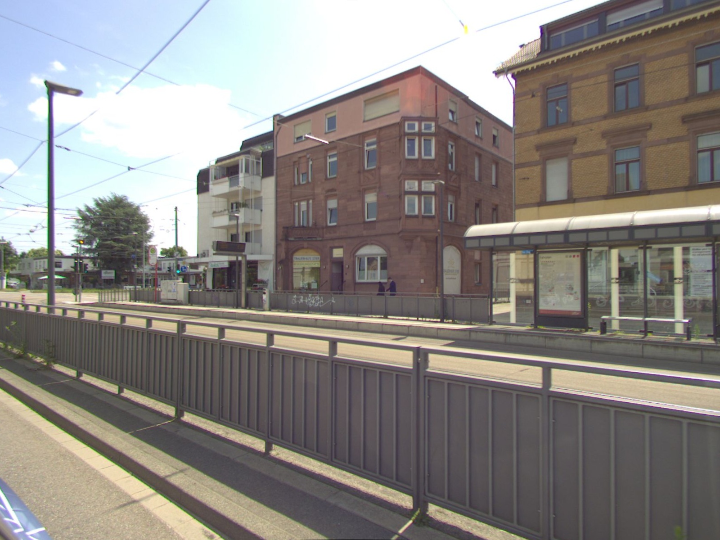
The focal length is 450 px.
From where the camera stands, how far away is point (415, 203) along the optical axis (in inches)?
1107

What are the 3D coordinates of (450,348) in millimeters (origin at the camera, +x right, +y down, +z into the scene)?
(2333, 1983, 11648)

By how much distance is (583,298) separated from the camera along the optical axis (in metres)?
12.3

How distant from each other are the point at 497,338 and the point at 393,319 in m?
5.51

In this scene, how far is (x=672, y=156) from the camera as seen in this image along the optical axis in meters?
19.3

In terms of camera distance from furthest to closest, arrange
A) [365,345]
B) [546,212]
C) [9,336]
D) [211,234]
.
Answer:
1. [211,234]
2. [546,212]
3. [365,345]
4. [9,336]

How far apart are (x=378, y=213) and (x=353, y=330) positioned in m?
20.5

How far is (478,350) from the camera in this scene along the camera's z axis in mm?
11293

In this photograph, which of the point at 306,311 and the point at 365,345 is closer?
the point at 365,345

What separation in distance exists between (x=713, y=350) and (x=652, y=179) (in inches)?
529

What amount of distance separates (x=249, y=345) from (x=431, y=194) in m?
18.3

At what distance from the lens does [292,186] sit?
35.3 meters

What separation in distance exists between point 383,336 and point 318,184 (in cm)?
2133

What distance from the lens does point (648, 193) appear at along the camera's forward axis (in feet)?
64.8

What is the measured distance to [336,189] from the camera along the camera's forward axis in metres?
32.1

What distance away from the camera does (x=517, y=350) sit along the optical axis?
1110 centimetres

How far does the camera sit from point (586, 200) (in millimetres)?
21371

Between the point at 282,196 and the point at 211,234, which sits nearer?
the point at 282,196

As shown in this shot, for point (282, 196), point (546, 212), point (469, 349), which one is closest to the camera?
point (469, 349)

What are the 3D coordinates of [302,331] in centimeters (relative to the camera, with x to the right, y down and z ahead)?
(-207, 213, 1592)

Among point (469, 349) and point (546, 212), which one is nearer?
point (469, 349)

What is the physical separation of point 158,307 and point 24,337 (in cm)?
2181

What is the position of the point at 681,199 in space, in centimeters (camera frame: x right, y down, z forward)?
(1352, -290, 1902)
